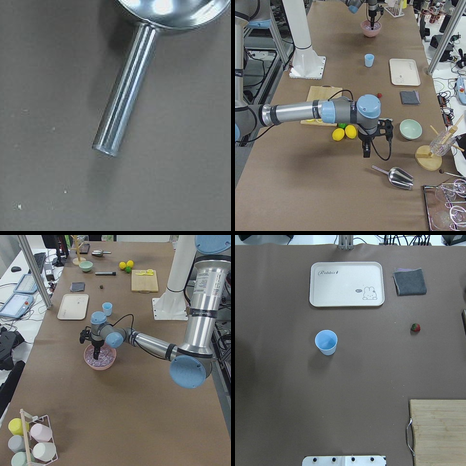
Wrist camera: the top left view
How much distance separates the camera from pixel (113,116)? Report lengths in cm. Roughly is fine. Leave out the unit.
33
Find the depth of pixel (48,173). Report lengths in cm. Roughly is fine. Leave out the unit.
38
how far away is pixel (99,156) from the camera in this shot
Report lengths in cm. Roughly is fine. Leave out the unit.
39
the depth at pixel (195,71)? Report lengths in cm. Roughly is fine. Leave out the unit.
40
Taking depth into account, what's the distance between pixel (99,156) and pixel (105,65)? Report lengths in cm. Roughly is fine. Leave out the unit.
7
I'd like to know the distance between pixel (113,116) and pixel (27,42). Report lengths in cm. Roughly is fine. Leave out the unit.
10
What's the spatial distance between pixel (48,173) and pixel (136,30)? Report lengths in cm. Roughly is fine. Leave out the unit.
13
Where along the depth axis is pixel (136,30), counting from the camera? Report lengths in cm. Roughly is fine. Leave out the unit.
35
